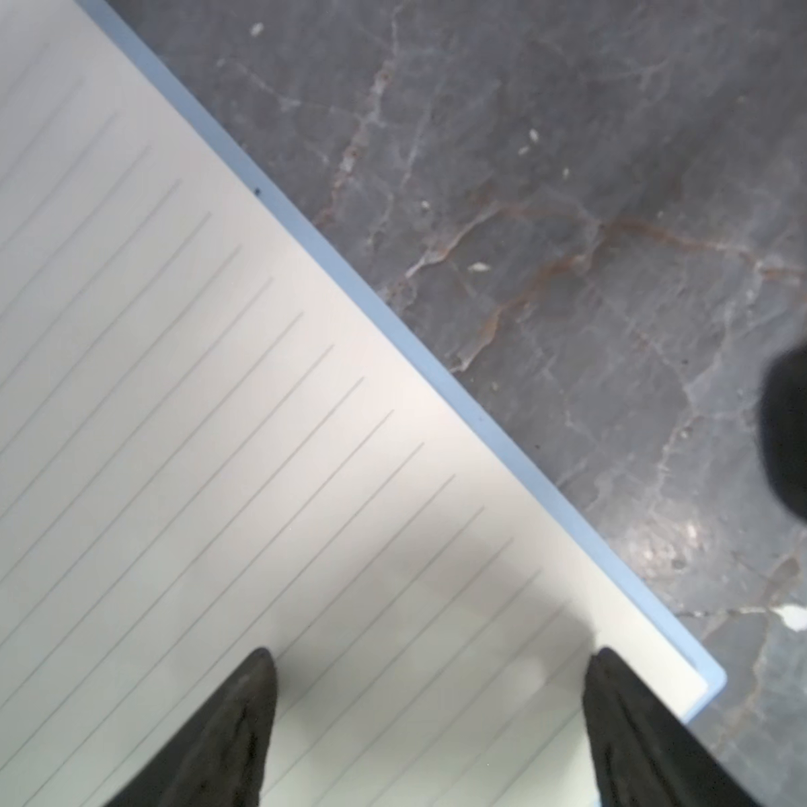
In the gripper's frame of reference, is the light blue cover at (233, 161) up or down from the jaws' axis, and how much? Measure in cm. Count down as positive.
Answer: -8.8
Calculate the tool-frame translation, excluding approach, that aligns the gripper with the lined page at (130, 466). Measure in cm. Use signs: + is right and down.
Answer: [-6.5, -3.3]
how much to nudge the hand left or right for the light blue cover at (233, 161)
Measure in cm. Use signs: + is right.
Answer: -4.2
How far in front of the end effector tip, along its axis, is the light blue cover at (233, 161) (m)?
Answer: 0.045
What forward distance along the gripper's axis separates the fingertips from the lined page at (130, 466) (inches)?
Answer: 0.8
